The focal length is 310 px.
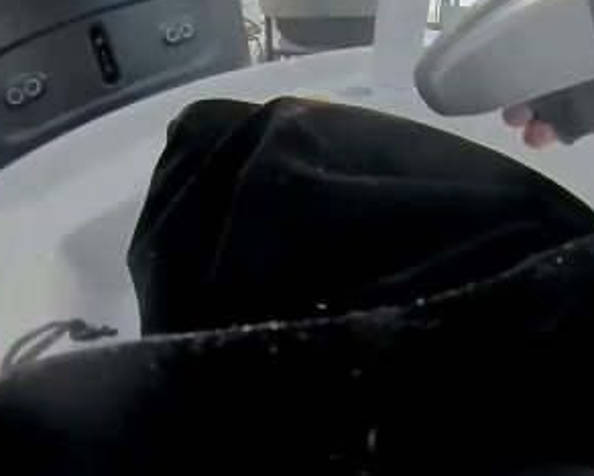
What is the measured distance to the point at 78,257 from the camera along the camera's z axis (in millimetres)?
180

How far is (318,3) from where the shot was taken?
30.52 inches

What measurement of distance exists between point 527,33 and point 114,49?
497mm

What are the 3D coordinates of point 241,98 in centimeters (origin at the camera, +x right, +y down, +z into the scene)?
(-5.6, -13.8, 29.7)

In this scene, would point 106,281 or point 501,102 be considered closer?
point 501,102

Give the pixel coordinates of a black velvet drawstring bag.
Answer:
(350, 273)

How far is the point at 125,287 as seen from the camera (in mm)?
202

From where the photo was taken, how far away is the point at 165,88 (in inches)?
18.24

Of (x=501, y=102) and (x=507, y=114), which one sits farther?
(x=507, y=114)

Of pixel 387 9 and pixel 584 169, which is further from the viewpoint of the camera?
pixel 584 169

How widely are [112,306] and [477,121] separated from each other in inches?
20.09

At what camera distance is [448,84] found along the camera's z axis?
3.82 inches

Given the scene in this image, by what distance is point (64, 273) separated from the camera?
0.539ft

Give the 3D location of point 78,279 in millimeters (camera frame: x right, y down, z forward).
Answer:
(-140, 22, 176)

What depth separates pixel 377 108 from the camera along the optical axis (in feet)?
0.975

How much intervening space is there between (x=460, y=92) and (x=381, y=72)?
273mm

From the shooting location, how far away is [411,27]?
0.291 metres
